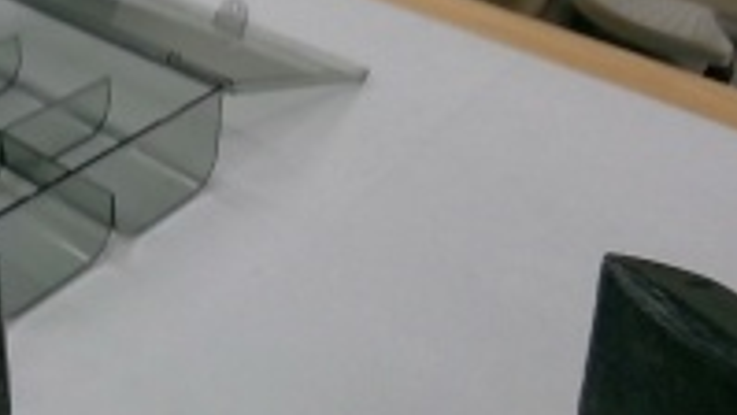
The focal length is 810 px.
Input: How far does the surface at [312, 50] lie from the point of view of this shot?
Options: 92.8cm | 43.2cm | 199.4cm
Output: 43.2cm
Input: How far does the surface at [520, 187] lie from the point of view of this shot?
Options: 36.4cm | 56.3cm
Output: 36.4cm
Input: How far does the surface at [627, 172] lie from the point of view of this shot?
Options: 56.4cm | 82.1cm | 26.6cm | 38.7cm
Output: 38.7cm
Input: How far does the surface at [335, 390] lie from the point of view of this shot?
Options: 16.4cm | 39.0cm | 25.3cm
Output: 25.3cm
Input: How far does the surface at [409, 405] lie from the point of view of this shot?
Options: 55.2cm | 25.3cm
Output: 25.3cm
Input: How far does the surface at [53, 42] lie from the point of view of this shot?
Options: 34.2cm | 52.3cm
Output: 34.2cm
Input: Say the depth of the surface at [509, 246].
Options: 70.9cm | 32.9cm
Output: 32.9cm
